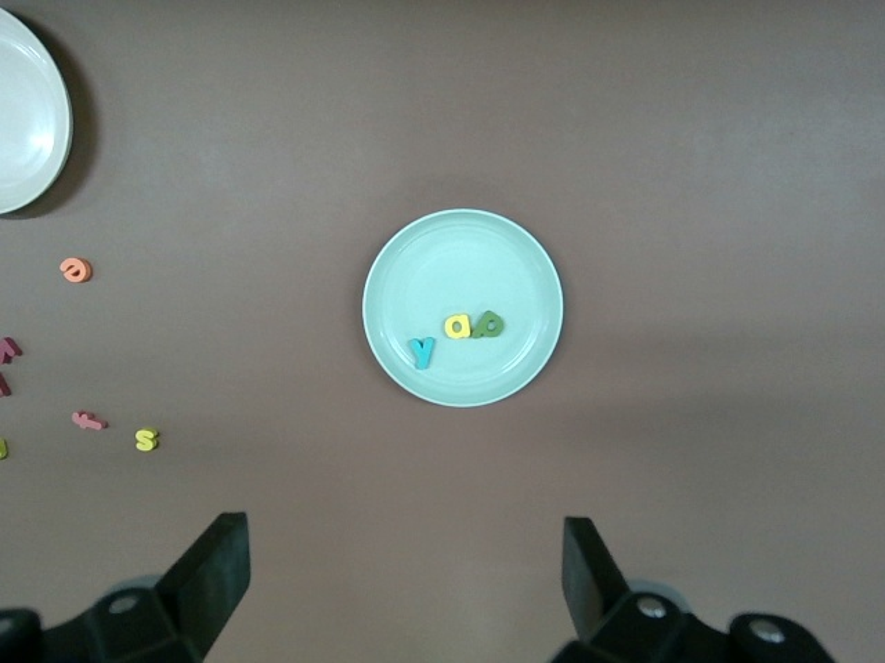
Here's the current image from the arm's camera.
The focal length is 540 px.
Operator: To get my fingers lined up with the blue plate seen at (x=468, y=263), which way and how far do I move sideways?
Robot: Right by 3.7cm
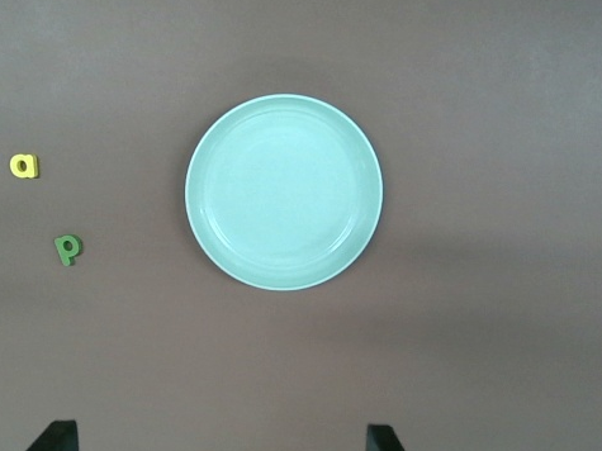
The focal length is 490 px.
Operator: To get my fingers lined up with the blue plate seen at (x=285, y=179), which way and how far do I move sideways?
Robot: Right by 4.2cm
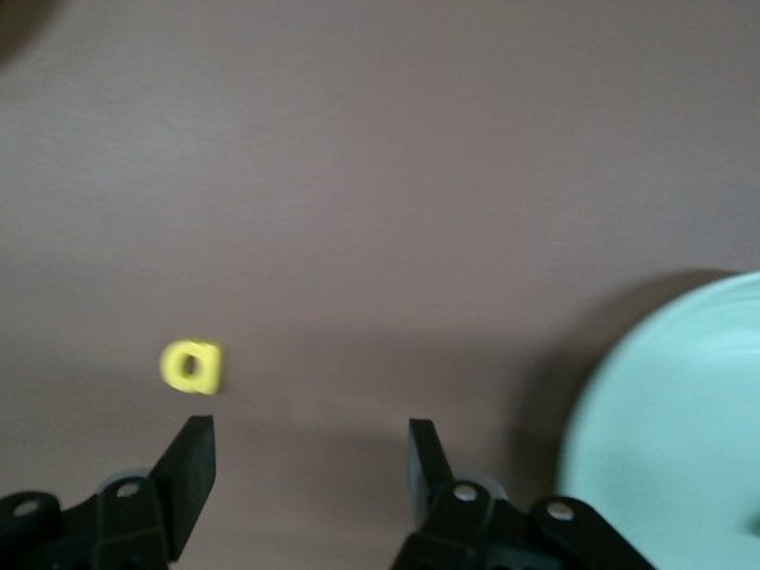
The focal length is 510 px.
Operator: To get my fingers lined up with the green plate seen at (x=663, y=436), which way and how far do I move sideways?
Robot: Right by 16.0cm
